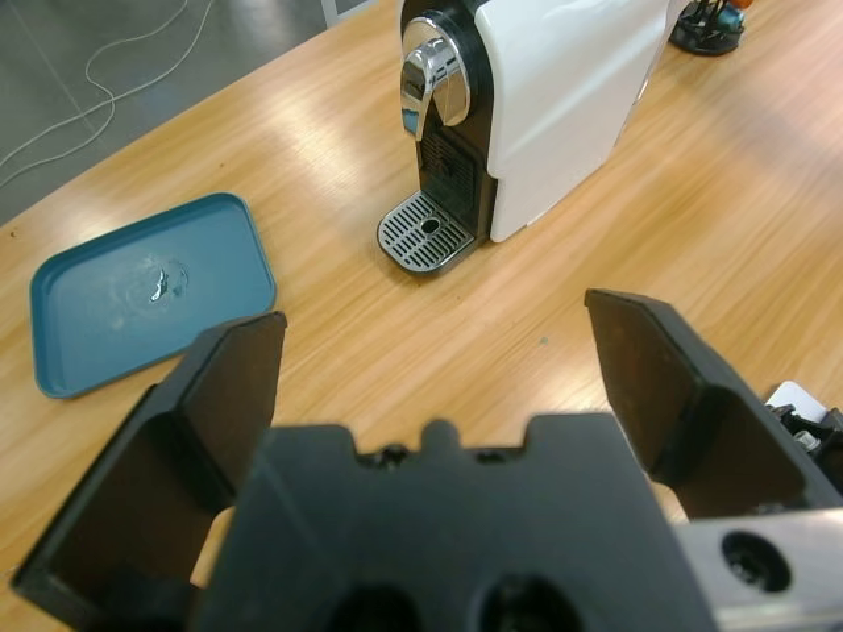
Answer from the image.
The overall length of the blue tray works out to 24.3 cm.
The segment joining the blue tray located at column 124, row 299 and the coffee machine located at column 522, row 91 has a length of 42.3 cm.
